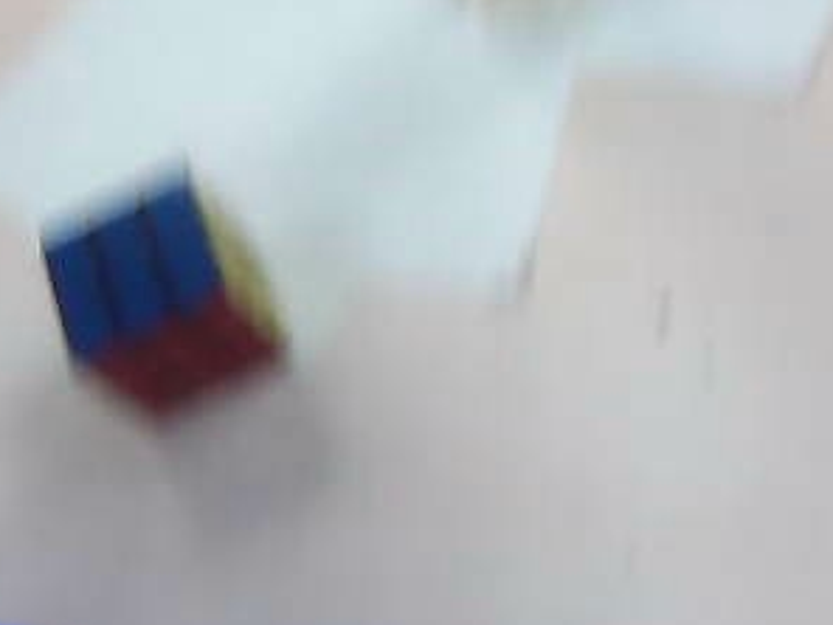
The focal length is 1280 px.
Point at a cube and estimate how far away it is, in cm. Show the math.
Position in the image: (164, 302)
Edges: (121, 208), (200, 392)
Size in the image = √((200 − 121)² + (392 − 208)²) = 200 px
True size ≈ 6.8 cm
Depth = focal length × true size ÷ size in the image = 1280 × 6.8 ÷ 200 = 43.5 cm
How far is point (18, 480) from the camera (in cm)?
46.4
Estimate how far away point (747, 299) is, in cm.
41.5
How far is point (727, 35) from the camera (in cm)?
46.7
